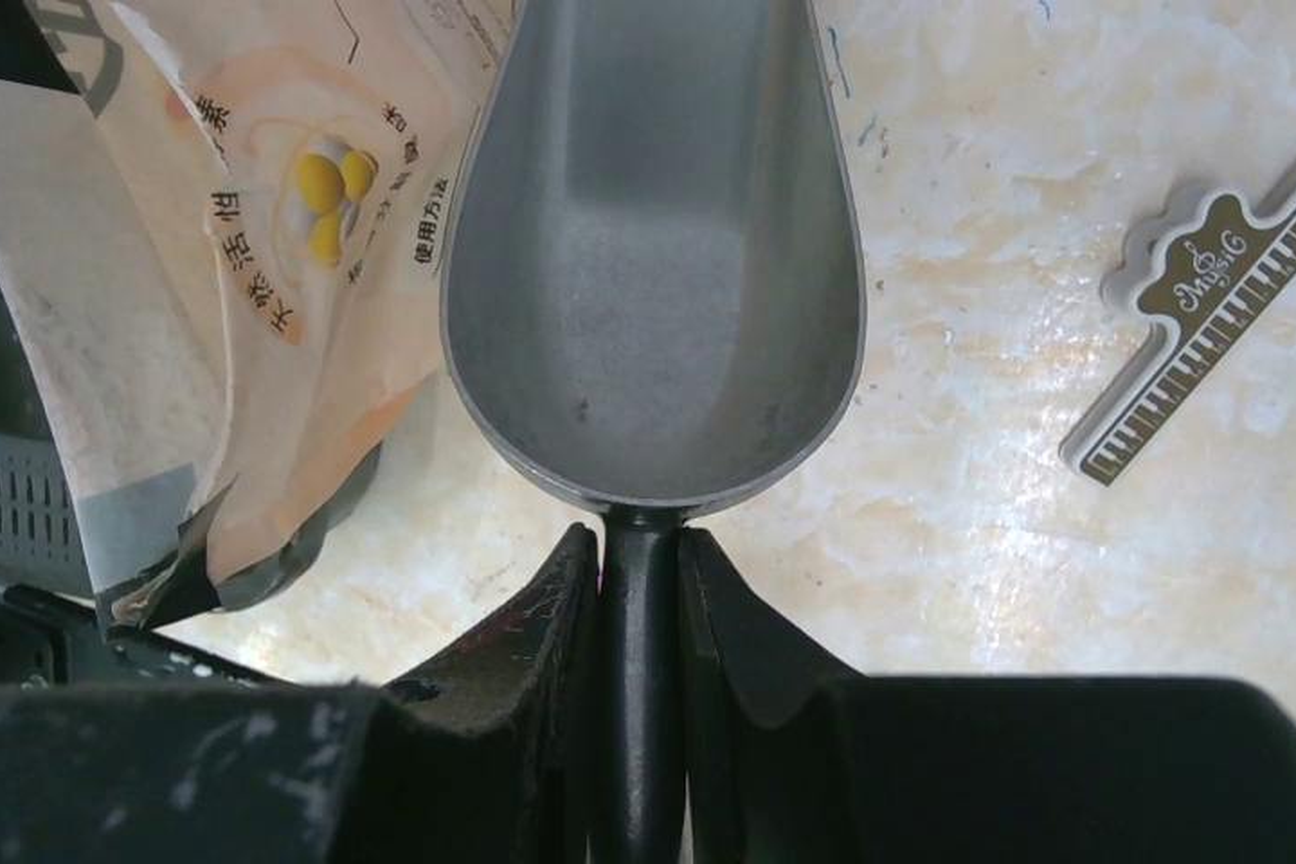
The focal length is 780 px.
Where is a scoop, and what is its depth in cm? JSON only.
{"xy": [654, 297], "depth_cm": 16.7}
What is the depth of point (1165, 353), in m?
0.252
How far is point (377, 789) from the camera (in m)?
0.034
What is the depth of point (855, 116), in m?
0.273
